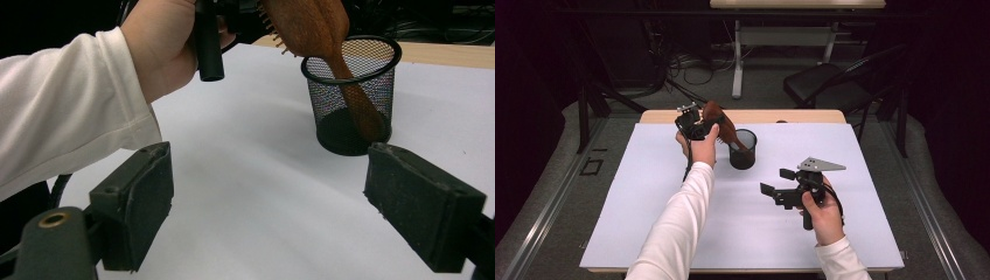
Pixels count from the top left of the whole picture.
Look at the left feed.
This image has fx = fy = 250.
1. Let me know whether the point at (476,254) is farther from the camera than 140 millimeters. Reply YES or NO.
NO.
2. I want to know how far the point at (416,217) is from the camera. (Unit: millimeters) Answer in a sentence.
The depth of the point at (416,217) is 73 millimeters.
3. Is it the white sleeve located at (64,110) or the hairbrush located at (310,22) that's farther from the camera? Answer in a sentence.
When the white sleeve located at (64,110) and the hairbrush located at (310,22) are compared by camera distance, the farther is the hairbrush.
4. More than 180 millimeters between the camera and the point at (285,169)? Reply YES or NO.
YES.
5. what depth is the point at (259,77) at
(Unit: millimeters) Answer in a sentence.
The point at (259,77) has a depth from the camera of 477 millimeters.
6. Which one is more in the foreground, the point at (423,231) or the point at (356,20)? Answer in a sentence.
Checking the point at (423,231) against the point at (356,20), the one with less depth is the point at (423,231).
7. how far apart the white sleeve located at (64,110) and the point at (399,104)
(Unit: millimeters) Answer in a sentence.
In the real scene, the white sleeve located at (64,110) and the point at (399,104) are separated by 347 millimeters, point to point.
